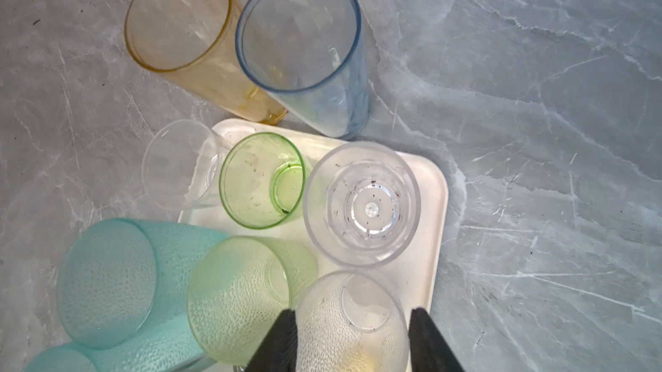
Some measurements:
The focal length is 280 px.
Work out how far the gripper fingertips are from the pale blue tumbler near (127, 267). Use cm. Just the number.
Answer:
18.3
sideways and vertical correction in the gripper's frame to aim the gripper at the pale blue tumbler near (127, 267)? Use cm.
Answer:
15.3 left, 5.8 down
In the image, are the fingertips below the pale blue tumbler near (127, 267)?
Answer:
yes
